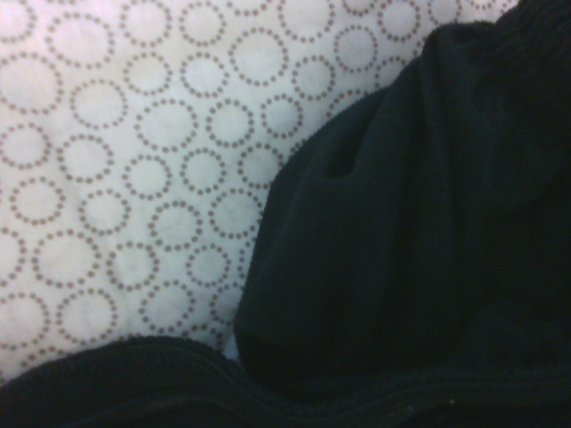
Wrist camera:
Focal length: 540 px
Query: Determine whether the spot at pixel x=4, y=54 is positioned farther from the camera than the spot at pixel x=363, y=90. Answer yes or no.
Result: no
